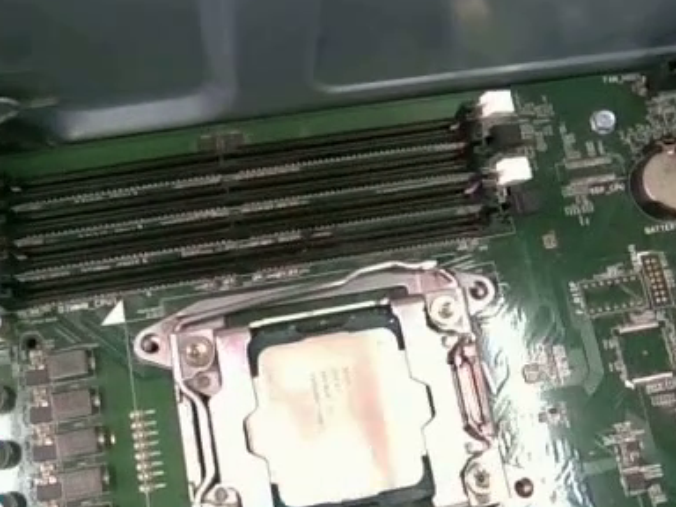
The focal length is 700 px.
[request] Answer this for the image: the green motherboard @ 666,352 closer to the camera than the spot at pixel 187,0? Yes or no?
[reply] no
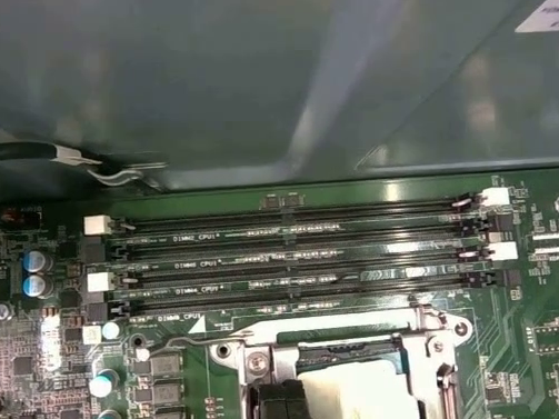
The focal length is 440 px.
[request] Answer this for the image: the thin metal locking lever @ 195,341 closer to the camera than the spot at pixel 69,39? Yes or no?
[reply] no
